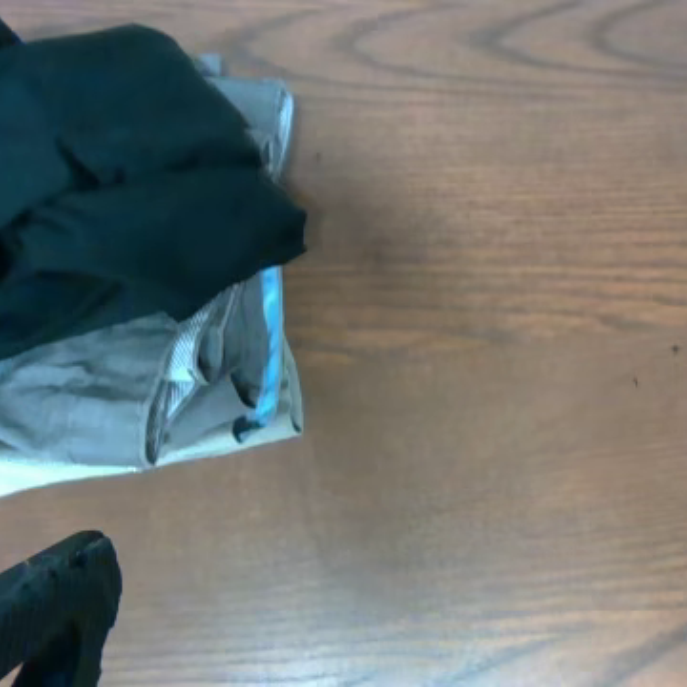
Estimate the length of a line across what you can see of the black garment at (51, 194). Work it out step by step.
Physical span ~ 14.6 cm
Endpoints: (51, 41), (51, 340)
Apparent span = 340 - 41 = 299 px
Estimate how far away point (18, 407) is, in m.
0.305
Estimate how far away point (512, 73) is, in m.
0.481
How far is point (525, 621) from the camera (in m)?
0.363
